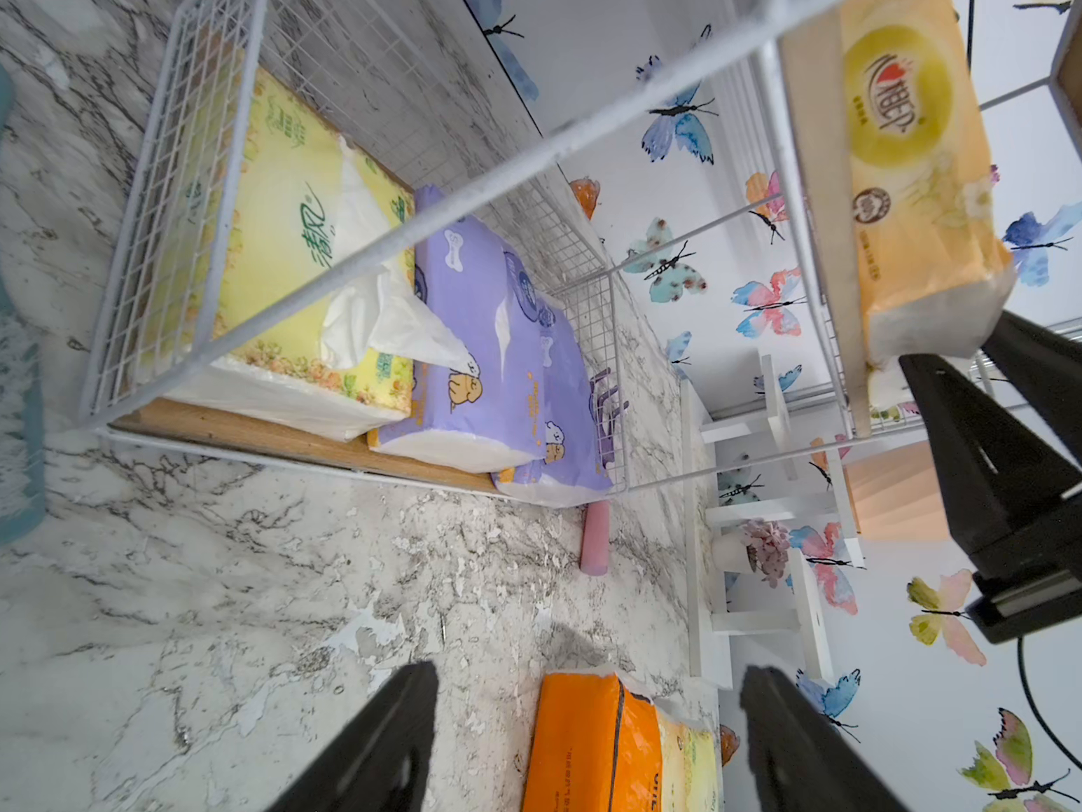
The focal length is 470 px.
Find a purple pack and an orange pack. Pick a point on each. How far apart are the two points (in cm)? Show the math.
Purple pack: pixel (473, 425), depth: about 24.5 cm
Orange pack: pixel (594, 775), depth: about 30.6 cm
Difference in the image plane: about 22.2 cm
Depth difference = 30.6 - 24.5 = 6.1 cm
Distance = sqrt(difference in the image plane^2 + depth difference^2) = sqrt(22.2^2 + 6.1^2) = 23.0 cm
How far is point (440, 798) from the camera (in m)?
0.266
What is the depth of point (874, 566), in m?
0.743
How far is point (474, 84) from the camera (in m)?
0.448
